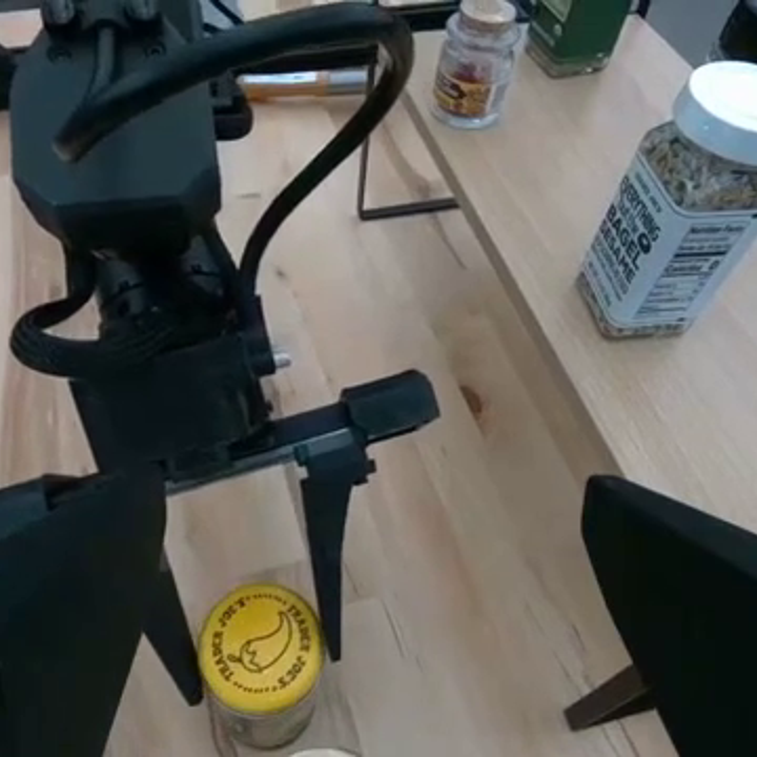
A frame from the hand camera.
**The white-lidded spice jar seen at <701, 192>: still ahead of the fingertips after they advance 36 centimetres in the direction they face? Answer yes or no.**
no

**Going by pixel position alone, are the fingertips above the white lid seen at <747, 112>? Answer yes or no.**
No.

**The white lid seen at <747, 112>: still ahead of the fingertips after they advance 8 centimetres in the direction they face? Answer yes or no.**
yes

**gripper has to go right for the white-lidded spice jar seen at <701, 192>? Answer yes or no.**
yes

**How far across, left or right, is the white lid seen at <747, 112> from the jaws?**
Looks like 5 inches to the right.

